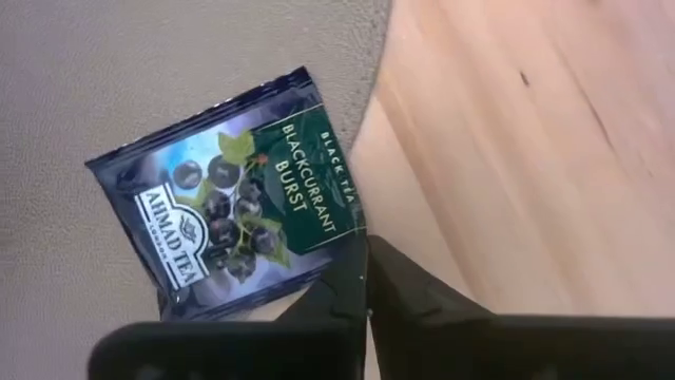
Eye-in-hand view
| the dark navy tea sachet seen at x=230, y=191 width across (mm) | 71 |
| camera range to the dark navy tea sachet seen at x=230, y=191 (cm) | 10.1 |
